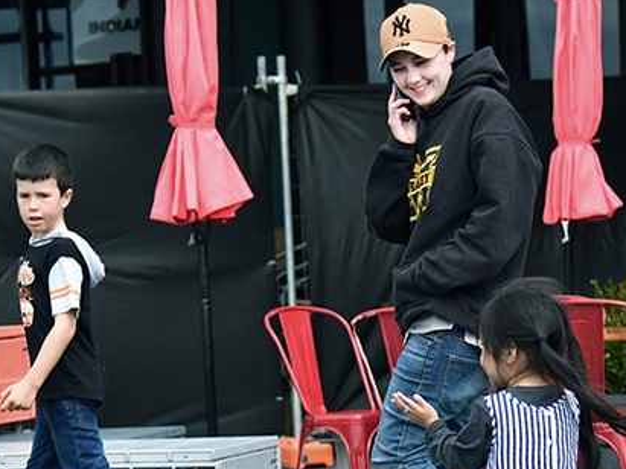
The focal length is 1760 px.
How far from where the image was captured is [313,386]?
8196 millimetres

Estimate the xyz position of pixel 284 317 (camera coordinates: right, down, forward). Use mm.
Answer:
(-133, 383, 8132)

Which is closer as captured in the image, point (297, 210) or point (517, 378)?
point (517, 378)

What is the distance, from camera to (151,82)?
15.3m

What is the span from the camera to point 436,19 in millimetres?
5257

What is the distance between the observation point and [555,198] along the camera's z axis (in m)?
9.67

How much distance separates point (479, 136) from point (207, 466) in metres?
2.40

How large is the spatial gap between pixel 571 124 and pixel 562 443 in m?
5.78

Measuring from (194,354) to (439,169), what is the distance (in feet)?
18.5

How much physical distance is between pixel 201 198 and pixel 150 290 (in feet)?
6.73

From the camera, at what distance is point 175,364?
10628 millimetres

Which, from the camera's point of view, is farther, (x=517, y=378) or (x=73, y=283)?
(x=73, y=283)

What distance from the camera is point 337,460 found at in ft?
33.5

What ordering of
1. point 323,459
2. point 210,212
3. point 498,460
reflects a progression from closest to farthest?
point 498,460, point 210,212, point 323,459

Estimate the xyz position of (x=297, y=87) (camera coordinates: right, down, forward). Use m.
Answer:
(-0.10, -0.90, 10.88)

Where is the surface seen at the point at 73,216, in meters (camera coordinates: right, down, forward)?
(-1.45, -0.11, 10.64)

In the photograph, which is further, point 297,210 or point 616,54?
point 616,54

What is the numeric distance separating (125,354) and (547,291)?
259 inches

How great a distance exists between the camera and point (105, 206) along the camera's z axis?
10.7m

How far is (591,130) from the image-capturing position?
975 centimetres

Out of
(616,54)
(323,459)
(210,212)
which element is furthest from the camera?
(616,54)

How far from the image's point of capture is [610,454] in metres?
9.03

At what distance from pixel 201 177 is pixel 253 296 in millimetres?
2081
